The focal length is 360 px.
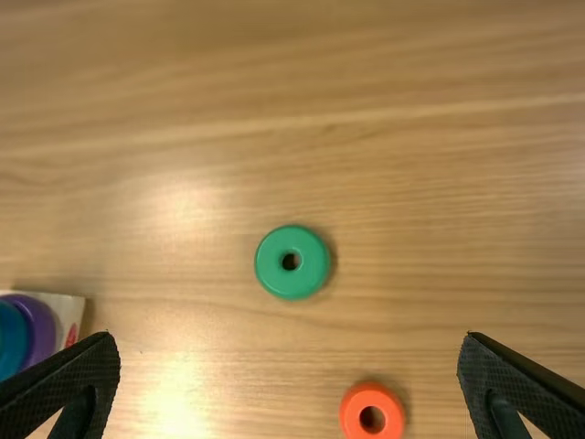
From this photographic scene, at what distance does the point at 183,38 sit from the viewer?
0.365m

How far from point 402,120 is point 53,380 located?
0.993ft

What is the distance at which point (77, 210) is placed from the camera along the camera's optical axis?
1.086 ft

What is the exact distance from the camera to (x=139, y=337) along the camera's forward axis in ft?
0.955

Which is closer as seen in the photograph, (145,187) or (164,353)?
(164,353)

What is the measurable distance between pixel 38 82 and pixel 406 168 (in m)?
0.391

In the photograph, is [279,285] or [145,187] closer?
[279,285]

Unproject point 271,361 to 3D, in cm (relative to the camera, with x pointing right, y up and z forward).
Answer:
(-1.2, -10.8, 27.1)

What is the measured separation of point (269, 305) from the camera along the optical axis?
11.12 inches

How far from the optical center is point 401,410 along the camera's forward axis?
0.235 metres

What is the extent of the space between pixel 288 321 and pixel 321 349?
0.033 meters

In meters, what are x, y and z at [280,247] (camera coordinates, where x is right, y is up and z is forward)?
(-0.005, -0.020, 0.272)

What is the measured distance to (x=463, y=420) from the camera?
0.796ft

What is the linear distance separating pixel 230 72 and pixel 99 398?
1.053 feet

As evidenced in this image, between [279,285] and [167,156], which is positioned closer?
[279,285]

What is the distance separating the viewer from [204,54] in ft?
1.166

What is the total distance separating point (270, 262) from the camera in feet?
0.889

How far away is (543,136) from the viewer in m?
0.285

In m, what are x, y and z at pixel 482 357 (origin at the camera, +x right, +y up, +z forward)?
(0.046, -0.032, 0.082)

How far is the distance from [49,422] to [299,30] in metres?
0.409

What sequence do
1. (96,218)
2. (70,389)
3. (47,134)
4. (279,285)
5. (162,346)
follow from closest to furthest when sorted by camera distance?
1. (70,389)
2. (279,285)
3. (162,346)
4. (96,218)
5. (47,134)

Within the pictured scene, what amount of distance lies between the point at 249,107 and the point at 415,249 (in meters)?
0.195

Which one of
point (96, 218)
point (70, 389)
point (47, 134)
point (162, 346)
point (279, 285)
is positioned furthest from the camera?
point (47, 134)
